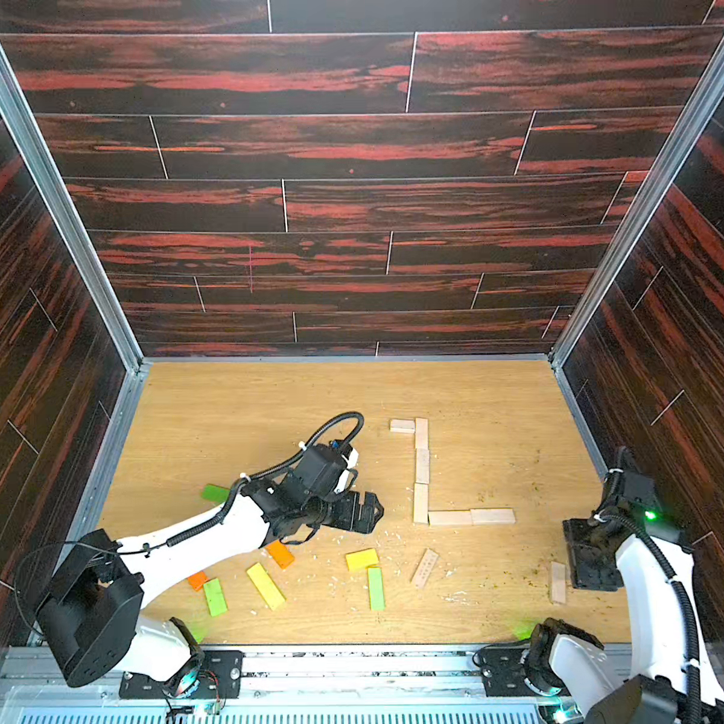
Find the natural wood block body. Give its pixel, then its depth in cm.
(421, 490), 96.0 cm
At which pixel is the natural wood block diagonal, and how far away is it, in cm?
(447, 517), 91.5 cm
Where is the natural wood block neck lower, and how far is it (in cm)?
(422, 460), 100.6 cm
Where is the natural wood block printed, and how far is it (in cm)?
(426, 568), 85.2 cm
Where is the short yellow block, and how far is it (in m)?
(364, 559), 0.866 m
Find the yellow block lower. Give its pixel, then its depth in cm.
(260, 578), 84.4 cm
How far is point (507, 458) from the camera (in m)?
1.03
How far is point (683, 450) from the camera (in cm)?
81.0
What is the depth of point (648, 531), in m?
0.53
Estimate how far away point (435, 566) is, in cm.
85.9
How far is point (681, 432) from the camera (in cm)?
82.1
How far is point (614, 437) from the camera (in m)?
1.02
